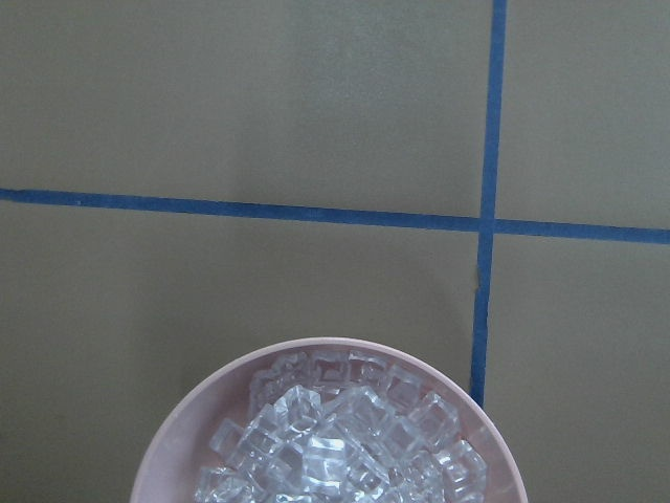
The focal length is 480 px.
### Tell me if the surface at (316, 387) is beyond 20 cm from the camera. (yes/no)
Yes

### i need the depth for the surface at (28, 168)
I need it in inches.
Approx. 13.8 in

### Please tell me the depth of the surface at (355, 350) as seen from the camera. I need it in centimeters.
Approx. 27.2 cm

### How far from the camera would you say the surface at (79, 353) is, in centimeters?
Approx. 34.4 cm

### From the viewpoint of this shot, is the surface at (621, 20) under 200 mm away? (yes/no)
No

